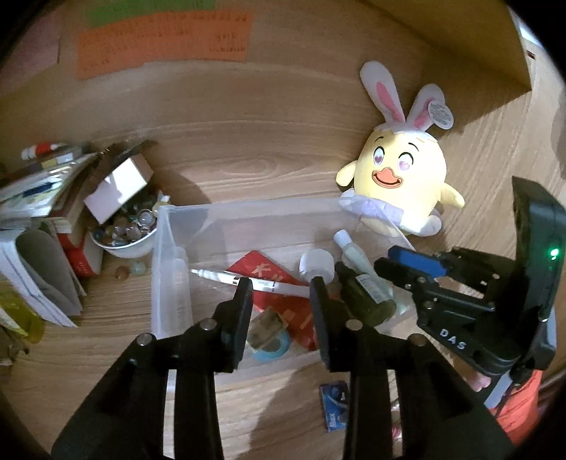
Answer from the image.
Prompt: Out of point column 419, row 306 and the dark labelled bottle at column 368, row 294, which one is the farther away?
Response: dark labelled bottle at column 368, row 294

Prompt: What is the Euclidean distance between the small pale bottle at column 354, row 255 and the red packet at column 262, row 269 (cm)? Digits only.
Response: 11.6

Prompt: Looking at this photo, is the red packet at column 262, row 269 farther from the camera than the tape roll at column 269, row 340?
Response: yes

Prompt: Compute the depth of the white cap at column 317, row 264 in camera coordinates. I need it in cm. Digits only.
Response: 22.5

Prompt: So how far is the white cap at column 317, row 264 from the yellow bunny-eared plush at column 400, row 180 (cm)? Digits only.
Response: 16.6

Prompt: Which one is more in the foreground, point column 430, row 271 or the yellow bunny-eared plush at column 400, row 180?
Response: point column 430, row 271

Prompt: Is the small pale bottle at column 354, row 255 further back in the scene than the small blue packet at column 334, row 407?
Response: yes

